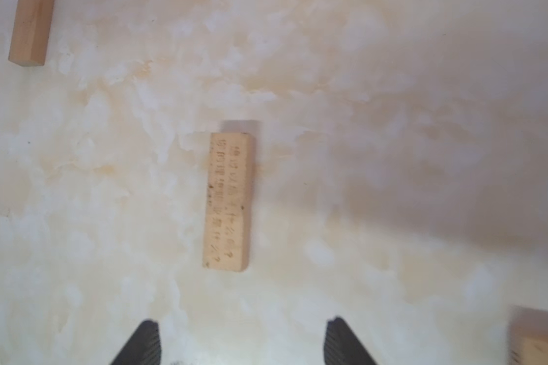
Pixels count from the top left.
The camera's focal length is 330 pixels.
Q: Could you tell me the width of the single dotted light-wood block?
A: 2.8 centimetres.
